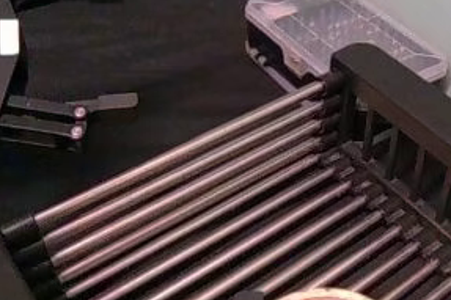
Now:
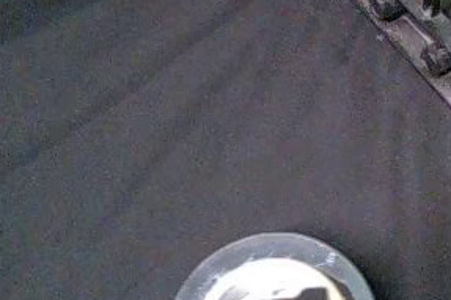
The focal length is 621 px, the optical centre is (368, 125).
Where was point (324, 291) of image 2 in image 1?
out of view
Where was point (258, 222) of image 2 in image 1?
out of view
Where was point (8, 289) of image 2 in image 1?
out of view
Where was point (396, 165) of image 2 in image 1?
out of view
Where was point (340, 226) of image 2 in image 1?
out of view
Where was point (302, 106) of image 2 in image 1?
out of view
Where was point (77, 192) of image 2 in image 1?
out of view
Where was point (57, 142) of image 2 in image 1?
out of view
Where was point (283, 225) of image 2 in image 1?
out of view
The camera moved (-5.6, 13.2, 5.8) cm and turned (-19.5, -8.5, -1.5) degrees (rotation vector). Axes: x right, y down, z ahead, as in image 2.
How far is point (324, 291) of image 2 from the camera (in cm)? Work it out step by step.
In image 1: out of view, so can't triangulate
Depth ~ 17.4 cm
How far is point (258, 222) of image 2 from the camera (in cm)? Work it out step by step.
In image 1: out of view, so can't triangulate
Depth ~ 20.8 cm
